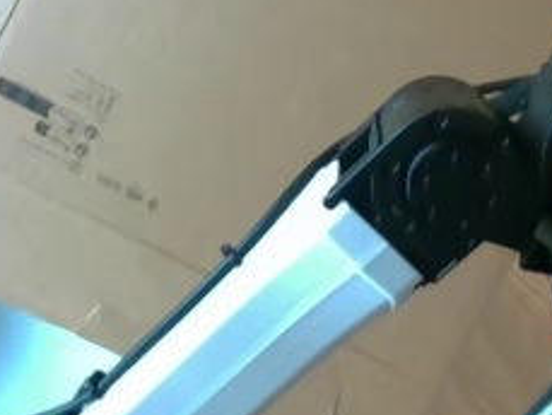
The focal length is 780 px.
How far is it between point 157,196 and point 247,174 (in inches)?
4.23

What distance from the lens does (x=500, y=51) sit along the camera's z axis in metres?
0.927

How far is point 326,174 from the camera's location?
0.338 m

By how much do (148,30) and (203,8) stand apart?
68mm

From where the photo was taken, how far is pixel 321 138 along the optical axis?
0.941 meters

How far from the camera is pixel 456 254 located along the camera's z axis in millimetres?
304

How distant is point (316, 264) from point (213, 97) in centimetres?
64.8

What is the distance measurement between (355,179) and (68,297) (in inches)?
28.40

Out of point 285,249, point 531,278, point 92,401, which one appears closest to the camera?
point 285,249

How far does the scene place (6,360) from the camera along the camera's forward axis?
10.993 feet

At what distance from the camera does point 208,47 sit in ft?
3.082

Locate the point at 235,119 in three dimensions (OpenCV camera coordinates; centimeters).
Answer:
(-4.4, -10.3, 94.5)

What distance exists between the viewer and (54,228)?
3.137ft

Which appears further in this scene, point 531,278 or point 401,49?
point 401,49

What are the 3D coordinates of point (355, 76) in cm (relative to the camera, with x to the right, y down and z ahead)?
(9.7, -15.6, 93.6)

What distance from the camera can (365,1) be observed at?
0.927 m

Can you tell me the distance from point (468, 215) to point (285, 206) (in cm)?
8.7

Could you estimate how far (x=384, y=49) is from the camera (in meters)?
0.932

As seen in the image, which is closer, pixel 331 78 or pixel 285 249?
pixel 285 249

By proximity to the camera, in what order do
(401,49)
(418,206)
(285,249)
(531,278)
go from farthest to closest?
(401,49) > (531,278) > (285,249) > (418,206)

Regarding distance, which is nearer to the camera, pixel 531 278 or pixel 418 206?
pixel 418 206

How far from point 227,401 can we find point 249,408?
10mm

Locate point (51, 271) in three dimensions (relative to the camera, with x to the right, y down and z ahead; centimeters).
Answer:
(-25.7, 7.6, 95.9)
